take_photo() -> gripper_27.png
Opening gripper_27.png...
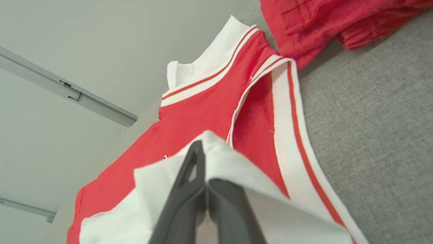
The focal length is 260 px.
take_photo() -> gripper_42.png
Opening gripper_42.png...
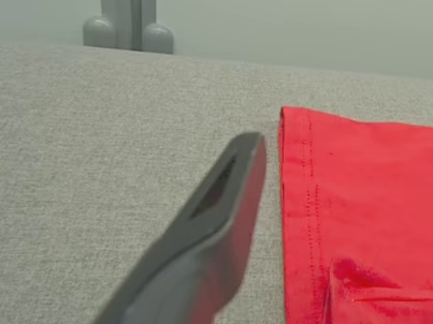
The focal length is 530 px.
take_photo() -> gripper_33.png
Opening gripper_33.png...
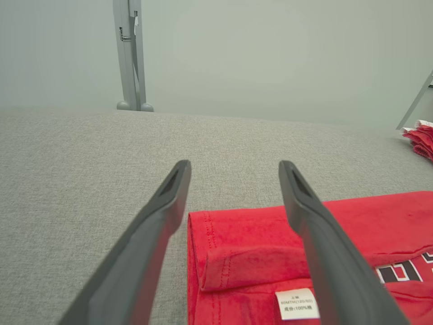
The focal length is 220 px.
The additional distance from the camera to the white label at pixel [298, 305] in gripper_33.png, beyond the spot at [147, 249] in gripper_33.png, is 3.0 inches.
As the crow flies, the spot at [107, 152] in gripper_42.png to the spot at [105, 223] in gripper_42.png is 2.1 inches.
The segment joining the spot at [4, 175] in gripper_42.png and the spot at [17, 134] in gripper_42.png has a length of 1.3 inches.
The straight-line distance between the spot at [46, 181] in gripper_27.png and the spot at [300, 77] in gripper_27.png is 48.3 inches.
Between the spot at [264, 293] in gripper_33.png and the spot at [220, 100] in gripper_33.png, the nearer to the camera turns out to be the spot at [264, 293] in gripper_33.png.
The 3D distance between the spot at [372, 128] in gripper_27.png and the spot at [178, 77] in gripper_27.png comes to 8.8 inches.
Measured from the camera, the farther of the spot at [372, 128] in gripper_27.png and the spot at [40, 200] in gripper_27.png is the spot at [40, 200] in gripper_27.png.
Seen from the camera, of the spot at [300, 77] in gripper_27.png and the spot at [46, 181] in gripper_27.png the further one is the spot at [46, 181] in gripper_27.png.
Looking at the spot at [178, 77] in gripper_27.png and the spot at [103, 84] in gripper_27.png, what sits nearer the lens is the spot at [178, 77] in gripper_27.png.
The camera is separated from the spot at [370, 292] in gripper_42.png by 8.2 inches.
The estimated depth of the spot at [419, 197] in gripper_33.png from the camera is 9.8 inches.
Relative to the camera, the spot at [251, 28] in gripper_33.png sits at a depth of 22.4 inches.
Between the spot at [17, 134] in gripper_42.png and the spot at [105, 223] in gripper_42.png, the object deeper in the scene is the spot at [17, 134] in gripper_42.png.
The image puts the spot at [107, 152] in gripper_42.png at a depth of 11.6 inches.
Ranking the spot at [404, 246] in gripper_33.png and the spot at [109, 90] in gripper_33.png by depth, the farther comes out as the spot at [109, 90] in gripper_33.png.
